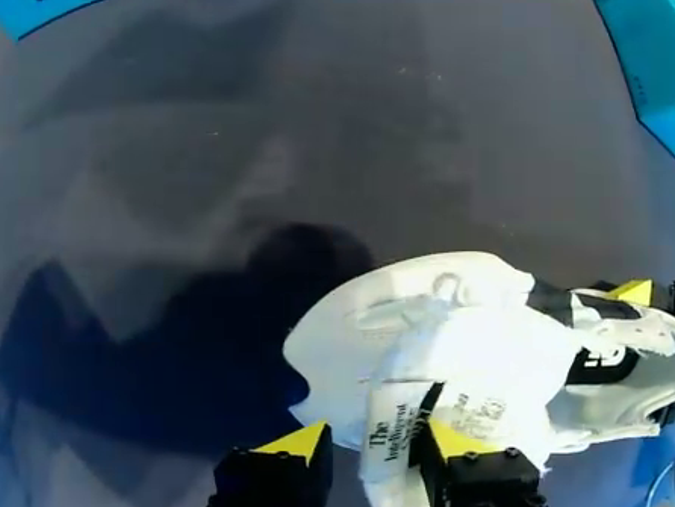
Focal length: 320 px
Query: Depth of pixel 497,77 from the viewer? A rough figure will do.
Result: 21 cm
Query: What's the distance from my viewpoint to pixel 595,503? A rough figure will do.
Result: 20 cm
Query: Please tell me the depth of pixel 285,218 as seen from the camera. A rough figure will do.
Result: 18 cm
